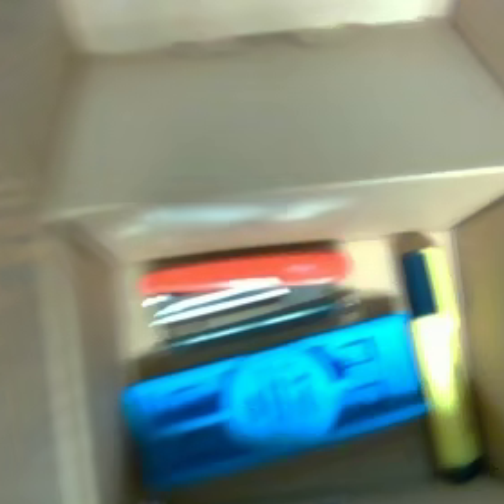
* **the blue magnetic whiteboard duster seen at [259, 407] longest visible dimension:** 0.144 metres
* **true width of the blue magnetic whiteboard duster seen at [259, 407]:** 0.051 metres
* **estimated depth of the yellow highlighter:** 0.293 metres
